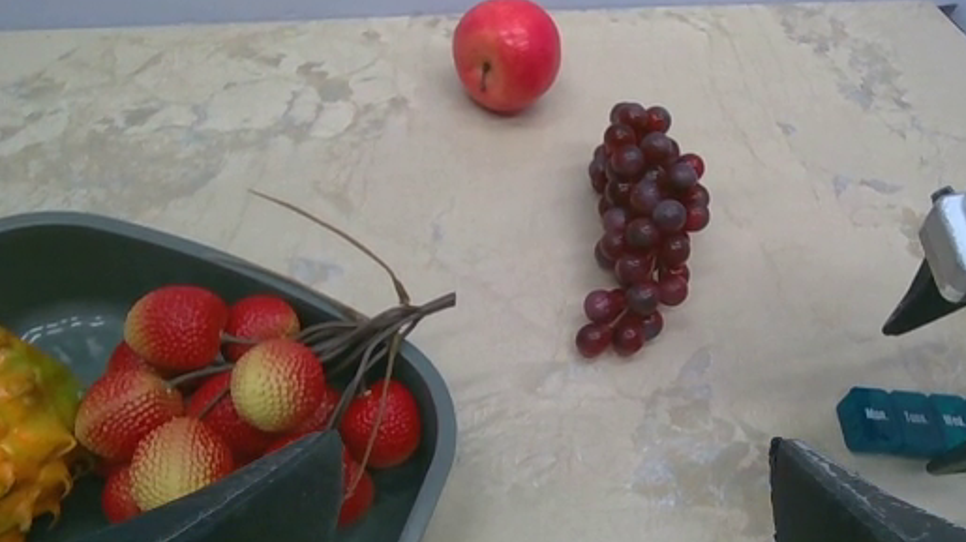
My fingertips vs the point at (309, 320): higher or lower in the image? lower
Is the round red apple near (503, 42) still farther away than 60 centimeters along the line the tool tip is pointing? no
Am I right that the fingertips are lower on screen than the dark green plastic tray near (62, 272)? yes
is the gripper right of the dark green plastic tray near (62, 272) yes
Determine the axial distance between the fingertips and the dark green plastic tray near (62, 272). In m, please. 0.183 meters
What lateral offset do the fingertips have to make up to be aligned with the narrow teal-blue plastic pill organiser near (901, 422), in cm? right by 20.0 centimeters
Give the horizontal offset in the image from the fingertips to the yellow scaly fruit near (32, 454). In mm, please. left by 204 millimeters
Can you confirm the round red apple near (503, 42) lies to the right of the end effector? no
